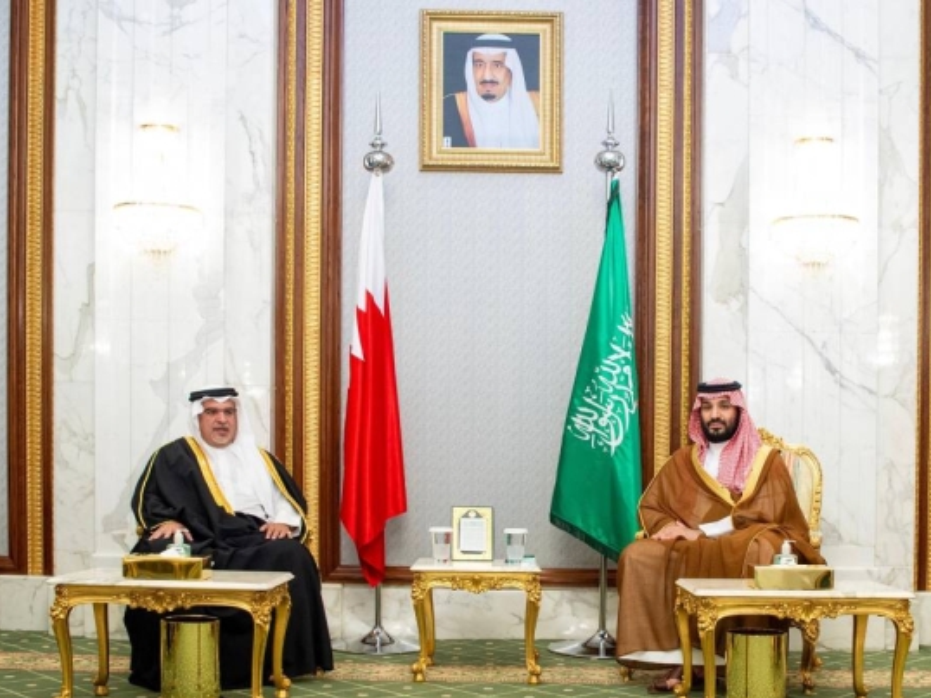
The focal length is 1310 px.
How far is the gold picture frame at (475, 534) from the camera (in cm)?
598.4
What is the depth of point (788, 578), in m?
4.855
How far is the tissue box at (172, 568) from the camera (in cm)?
499.2
